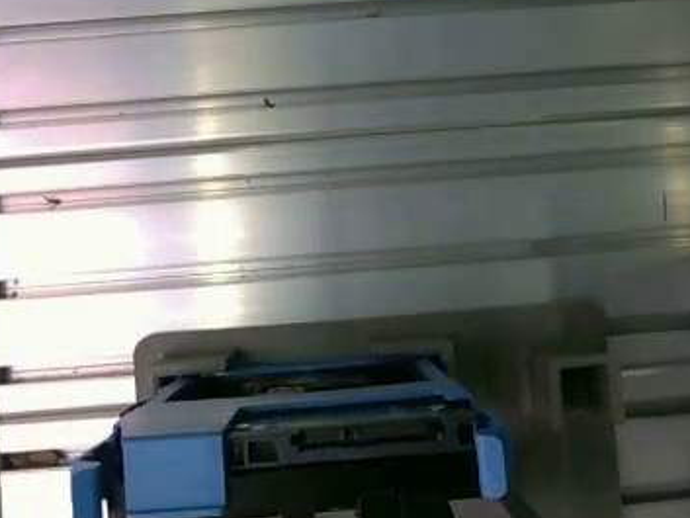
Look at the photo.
As far as I can tell, the point at (251, 229) is 37 cm from the camera.
As far as I can tell, the point at (677, 466) is 37 cm from the camera.
As far as I can tell, the point at (208, 431) is 21 cm from the camera.
